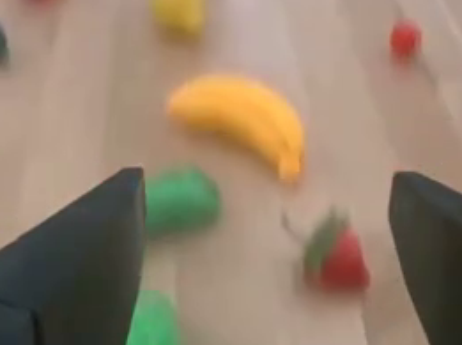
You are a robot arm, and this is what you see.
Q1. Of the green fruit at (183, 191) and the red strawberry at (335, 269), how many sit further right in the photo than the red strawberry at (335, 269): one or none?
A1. None

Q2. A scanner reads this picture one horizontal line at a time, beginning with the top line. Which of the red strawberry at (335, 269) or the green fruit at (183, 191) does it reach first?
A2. The green fruit

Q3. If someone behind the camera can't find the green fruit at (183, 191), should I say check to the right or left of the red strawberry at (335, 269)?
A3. Left

